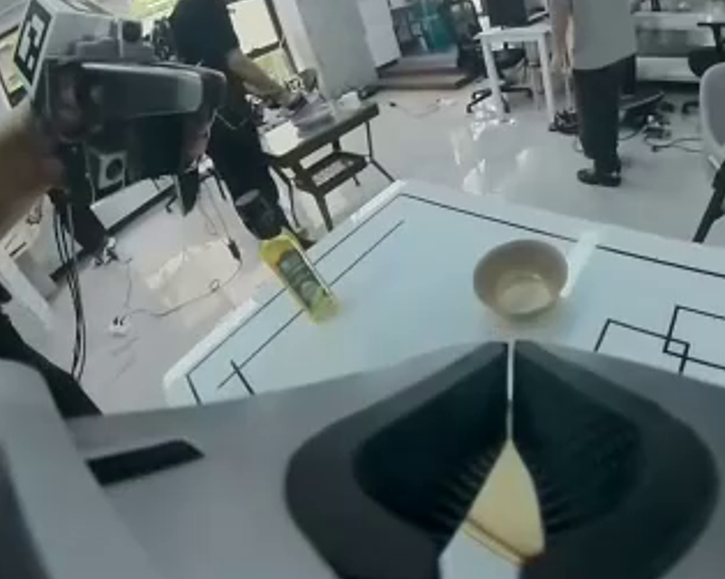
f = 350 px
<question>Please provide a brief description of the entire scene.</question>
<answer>The photo shows an indoor workspace viewed from just behind a dark gripper, with a bowl and a bottle of yellow liquid on a white table marked with black lines. Another piece of equipment extends into view at the upper left. In the background, people are standing on a shiny, pale floor among tables, chairs and cables.</answer>
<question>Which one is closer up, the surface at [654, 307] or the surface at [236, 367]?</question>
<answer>the surface at [654, 307]</answer>
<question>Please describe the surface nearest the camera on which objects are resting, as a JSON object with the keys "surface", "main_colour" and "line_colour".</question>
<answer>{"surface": "table", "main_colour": "white", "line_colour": "black"}</answer>
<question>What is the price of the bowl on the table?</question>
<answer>The price of the bowl cannot be determined from the photo.</answer>
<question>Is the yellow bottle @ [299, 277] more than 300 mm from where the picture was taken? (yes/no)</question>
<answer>yes</answer>
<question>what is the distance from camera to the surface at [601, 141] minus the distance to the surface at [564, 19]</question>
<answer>376 mm</answer>
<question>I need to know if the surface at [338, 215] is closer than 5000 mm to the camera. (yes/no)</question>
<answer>yes</answer>
